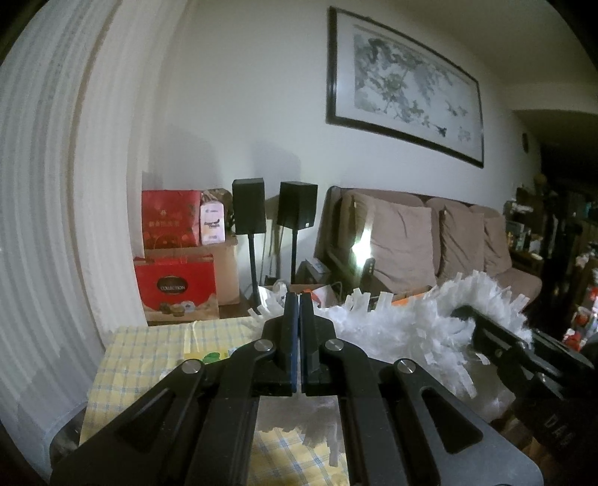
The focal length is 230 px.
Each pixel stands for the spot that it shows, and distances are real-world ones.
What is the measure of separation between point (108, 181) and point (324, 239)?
44.25 inches

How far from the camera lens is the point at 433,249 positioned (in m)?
1.25

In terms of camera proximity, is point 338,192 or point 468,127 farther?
point 468,127

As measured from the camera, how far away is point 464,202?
1.59 meters

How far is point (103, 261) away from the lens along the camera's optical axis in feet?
1.44

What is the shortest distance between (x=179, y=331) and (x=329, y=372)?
20.04 inches

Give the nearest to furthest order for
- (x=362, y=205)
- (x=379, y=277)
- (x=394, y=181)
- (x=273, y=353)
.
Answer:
(x=273, y=353), (x=379, y=277), (x=362, y=205), (x=394, y=181)

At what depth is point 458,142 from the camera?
145.3 cm

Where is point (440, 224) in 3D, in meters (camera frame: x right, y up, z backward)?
(0.941, 0.103, -1.290)

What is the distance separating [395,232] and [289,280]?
26.75 inches

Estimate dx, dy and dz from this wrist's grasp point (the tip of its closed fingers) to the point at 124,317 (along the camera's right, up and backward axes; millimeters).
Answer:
(-510, -194, -385)

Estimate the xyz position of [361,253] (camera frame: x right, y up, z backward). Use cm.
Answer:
(25.7, -5.1, -88.6)

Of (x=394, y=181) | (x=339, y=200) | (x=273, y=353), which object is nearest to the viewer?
(x=273, y=353)

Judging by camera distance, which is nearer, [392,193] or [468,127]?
[392,193]

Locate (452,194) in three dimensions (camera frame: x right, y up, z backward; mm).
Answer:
(1269, 370, -1545)

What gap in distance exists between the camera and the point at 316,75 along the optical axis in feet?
3.61

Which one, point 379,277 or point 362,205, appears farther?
point 362,205

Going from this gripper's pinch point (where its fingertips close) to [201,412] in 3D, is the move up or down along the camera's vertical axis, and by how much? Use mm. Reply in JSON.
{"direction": "down", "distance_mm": 21}

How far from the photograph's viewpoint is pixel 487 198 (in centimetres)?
169.8

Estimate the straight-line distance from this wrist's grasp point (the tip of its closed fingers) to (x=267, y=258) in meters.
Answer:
1.21

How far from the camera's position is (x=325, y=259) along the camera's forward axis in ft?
4.26

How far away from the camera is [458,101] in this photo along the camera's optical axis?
1.36 m

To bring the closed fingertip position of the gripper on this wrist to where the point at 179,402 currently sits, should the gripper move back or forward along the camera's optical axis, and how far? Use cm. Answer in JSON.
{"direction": "back", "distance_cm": 8.0}

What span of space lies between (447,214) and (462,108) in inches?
43.85

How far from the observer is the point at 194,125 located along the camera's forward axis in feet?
3.35

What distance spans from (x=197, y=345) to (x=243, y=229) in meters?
0.60

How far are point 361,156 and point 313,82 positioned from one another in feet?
1.77
